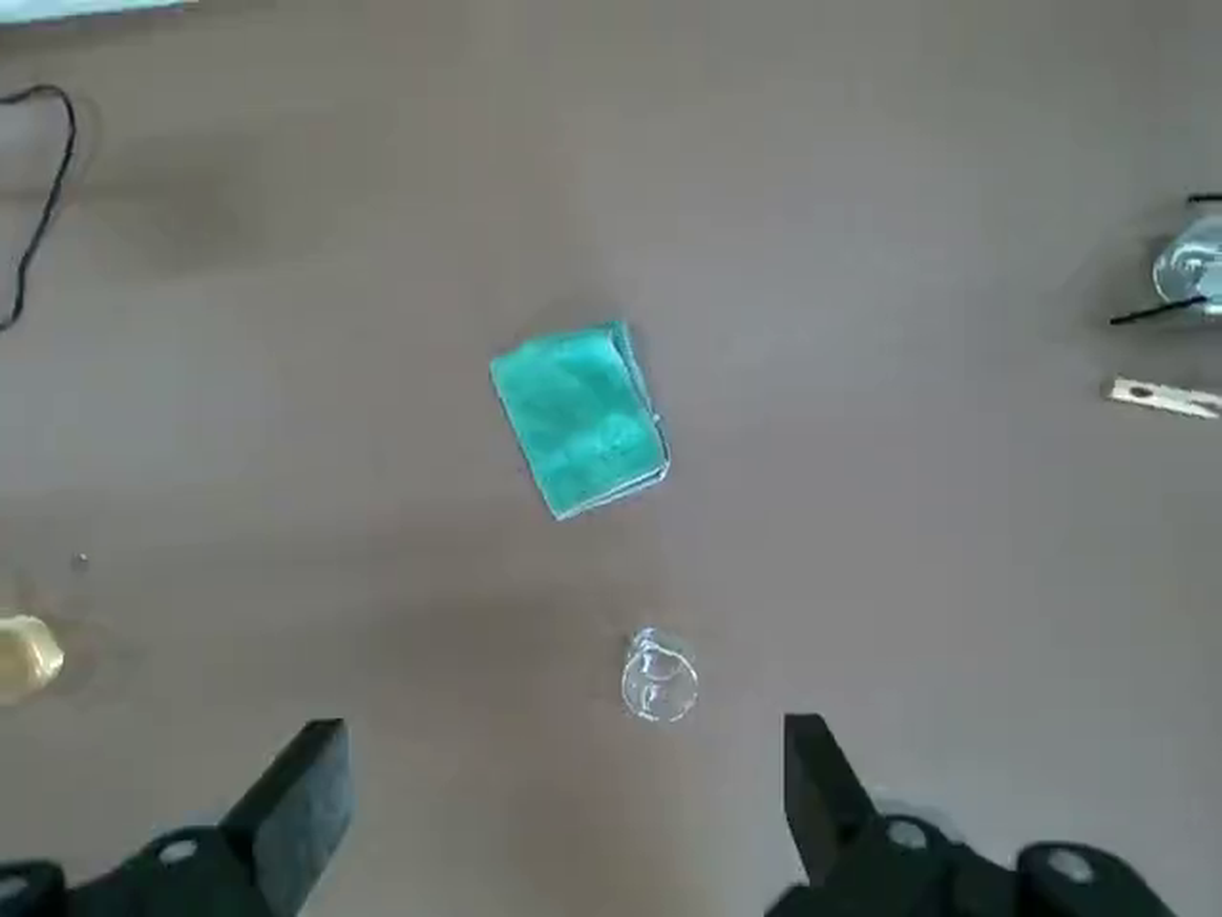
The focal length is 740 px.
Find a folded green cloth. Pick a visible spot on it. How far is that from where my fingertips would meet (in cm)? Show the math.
Where the fingertips would meet: at (573, 721), depth ≈ 15.6 cm
Folded green cloth: at (577, 423), depth ≈ 62.5 cm
Ahead = object depth − fingertip depth = 62.5 − 15.6 = 46.9 cm
Right of the fingertips ≈ -2.2 cm
Down from the fingertips ≈ -8.7 cm
Total distance = √(ahead² + right² + down²) = √(46.9² + (-2.2)² + (-8.7)²) = 47.8 cm
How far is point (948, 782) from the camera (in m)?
0.649
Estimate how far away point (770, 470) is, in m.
0.635
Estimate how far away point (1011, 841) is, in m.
0.651
